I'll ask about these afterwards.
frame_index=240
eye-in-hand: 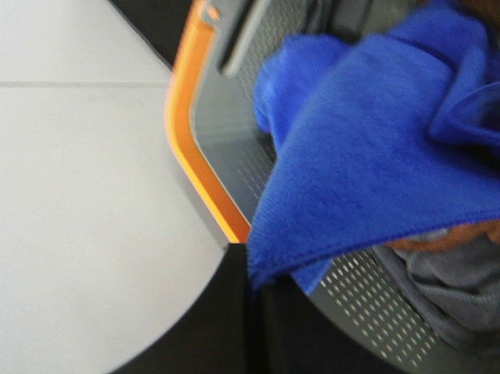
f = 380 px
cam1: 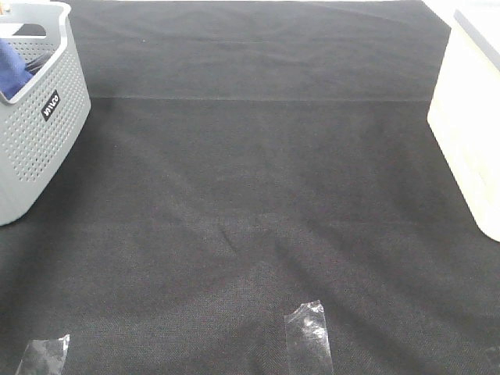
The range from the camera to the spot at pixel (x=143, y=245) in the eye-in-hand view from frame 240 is 47cm.
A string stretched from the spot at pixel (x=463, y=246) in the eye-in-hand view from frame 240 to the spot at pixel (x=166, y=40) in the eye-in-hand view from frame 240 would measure 57cm.
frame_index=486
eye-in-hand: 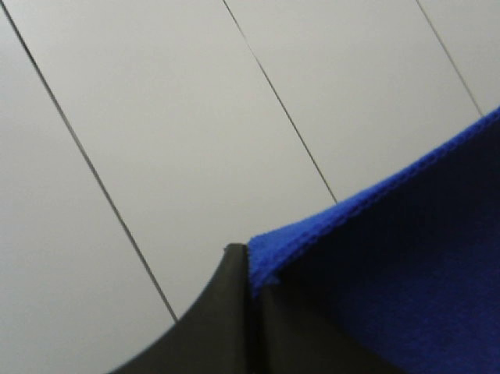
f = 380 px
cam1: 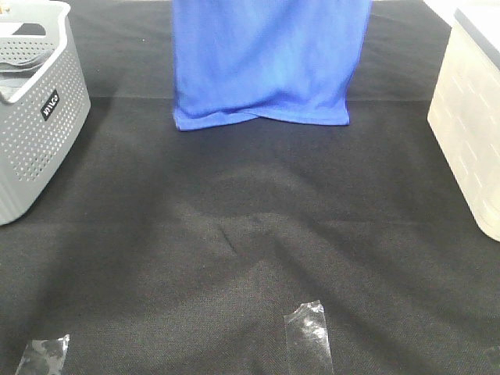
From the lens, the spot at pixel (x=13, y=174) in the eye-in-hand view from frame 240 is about 46cm away.
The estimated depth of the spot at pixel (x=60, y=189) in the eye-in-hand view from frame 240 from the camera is 47cm.
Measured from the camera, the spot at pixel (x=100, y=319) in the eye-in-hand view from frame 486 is 51cm away.
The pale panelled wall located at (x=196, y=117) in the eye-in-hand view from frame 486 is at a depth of 54cm.
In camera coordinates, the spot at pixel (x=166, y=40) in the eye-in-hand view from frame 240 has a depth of 69cm.
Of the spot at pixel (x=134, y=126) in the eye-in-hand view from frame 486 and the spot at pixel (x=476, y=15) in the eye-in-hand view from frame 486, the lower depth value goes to the spot at pixel (x=134, y=126) in the eye-in-hand view from frame 486.
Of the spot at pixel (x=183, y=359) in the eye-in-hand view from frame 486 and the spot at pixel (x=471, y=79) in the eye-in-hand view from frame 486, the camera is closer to the spot at pixel (x=183, y=359) in the eye-in-hand view from frame 486.
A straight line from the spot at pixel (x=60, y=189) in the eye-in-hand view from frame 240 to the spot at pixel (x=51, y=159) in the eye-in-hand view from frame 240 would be 5cm long.
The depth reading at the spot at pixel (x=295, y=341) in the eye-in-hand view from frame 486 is 7cm.
